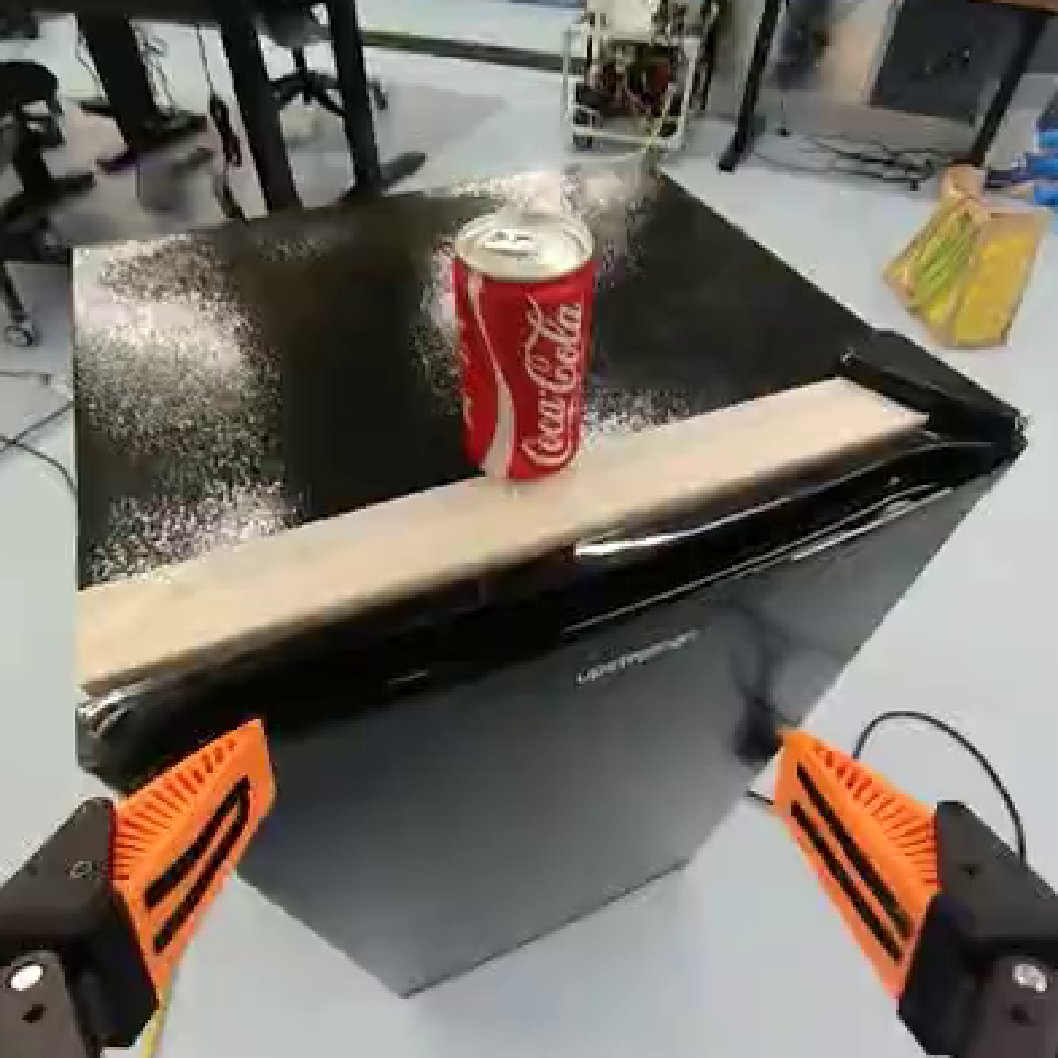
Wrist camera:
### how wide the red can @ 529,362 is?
about 5.6 centimeters

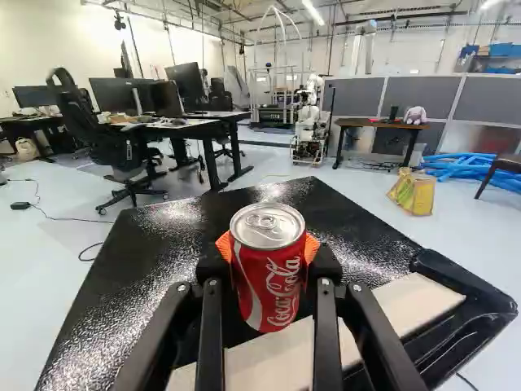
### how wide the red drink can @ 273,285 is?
about 4.8 centimeters

